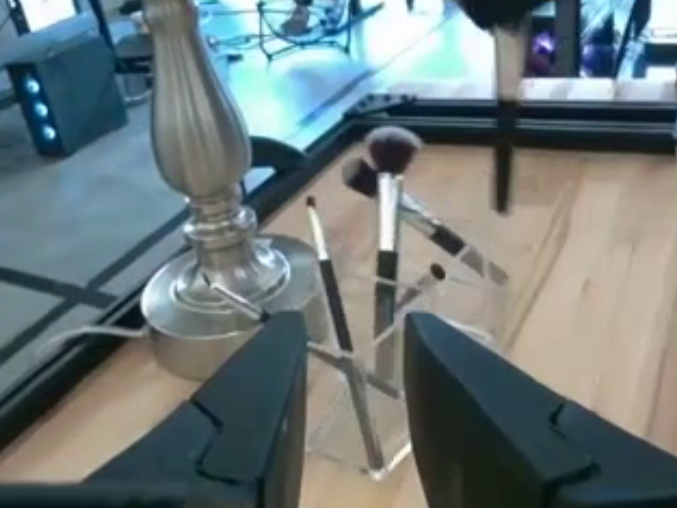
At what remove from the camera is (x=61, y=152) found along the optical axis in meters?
3.44

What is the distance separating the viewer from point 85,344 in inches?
17.95

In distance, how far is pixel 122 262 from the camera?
2.42 metres

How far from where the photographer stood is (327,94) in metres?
3.55

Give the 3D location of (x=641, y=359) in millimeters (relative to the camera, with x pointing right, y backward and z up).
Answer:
(166, -397, -58)

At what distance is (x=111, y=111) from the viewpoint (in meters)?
3.61

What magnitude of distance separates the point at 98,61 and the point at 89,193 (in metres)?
0.89

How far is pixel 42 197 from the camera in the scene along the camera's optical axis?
305.7cm

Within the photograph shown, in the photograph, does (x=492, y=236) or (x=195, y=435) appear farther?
(x=492, y=236)

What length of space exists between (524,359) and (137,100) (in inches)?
153.04

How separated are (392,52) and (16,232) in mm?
2266

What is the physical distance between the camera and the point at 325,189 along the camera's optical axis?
64.4 centimetres

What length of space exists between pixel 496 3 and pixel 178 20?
17.0cm

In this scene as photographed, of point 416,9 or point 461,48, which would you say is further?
point 416,9

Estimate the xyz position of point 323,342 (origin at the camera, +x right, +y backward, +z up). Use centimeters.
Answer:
(-1.1, -45.5, -5.7)

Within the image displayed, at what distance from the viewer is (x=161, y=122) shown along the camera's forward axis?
40.2 centimetres

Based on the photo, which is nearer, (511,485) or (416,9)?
(511,485)

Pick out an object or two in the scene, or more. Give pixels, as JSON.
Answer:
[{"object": "slim makeup brush", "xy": [505, 122]}]
